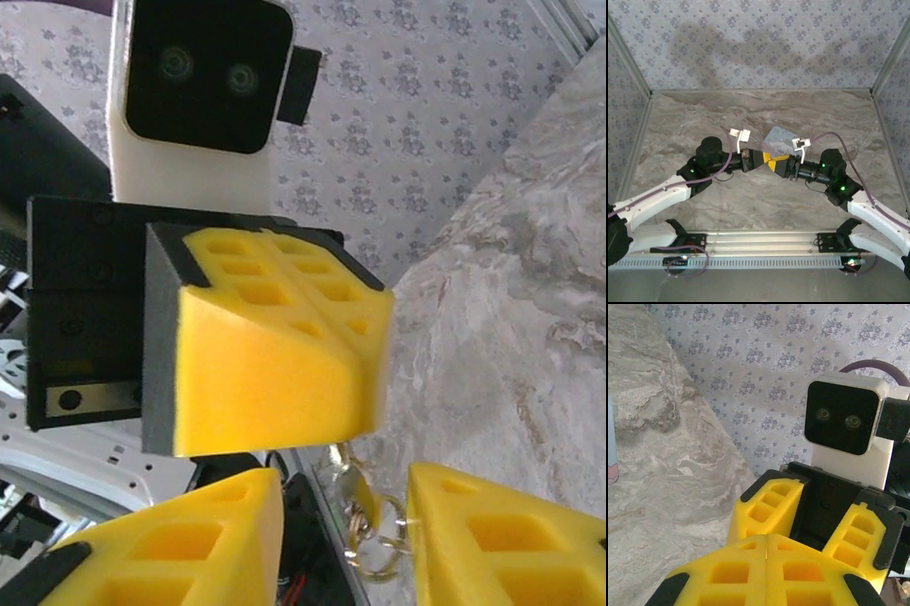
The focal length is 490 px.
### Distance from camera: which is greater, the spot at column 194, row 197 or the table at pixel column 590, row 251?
The table at pixel column 590, row 251.

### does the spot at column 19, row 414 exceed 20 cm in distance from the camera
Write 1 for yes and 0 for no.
1

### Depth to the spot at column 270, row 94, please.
14.5 cm.

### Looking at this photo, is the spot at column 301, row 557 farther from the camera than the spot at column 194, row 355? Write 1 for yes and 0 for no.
1

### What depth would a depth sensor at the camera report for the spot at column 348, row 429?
8.2 cm.

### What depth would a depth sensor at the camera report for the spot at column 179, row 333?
9.2 cm.

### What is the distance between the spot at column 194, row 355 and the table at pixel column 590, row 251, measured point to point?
45.4 cm.

